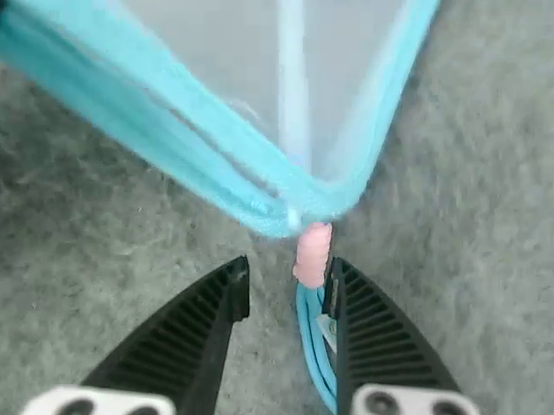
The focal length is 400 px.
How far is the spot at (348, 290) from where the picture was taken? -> 115 millimeters
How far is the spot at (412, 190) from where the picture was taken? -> 216 millimeters
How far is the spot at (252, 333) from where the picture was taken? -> 199 millimeters
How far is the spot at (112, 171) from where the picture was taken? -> 184 millimeters
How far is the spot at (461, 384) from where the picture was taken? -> 222 millimeters
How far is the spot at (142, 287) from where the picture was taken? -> 188 millimeters
